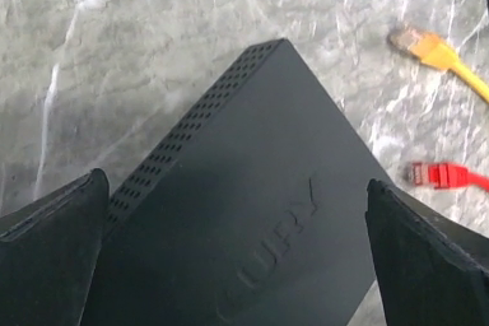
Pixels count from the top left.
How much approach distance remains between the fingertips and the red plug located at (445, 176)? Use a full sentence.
Depth-wise, along the approach, the red plug located at (445, 176) lies in front of the fingers by 2.6 in.

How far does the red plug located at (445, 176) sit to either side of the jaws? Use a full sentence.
The sideways correction needed to align the end effector with the red plug located at (445, 176) is 4.1 in to the right.

